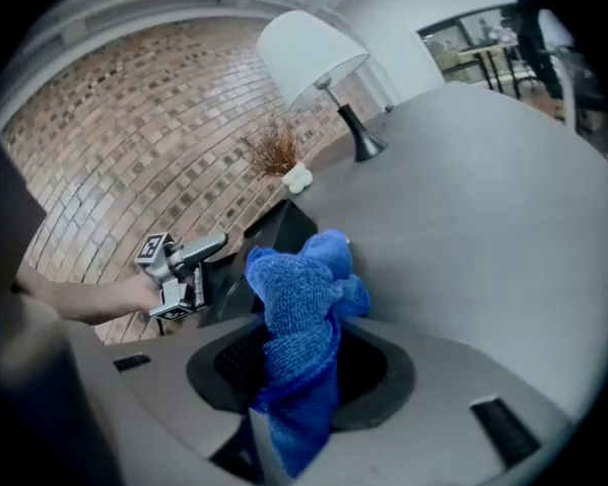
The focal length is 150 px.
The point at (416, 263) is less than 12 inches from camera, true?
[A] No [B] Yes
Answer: B
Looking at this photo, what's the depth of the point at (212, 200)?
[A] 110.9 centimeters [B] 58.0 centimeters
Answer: B
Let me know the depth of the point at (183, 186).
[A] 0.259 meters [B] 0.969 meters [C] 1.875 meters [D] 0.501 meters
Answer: D
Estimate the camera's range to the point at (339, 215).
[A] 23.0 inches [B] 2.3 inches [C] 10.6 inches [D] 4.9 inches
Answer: C
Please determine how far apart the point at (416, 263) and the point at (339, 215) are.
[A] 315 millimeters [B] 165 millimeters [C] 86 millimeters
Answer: B
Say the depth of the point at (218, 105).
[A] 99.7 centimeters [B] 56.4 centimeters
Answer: B
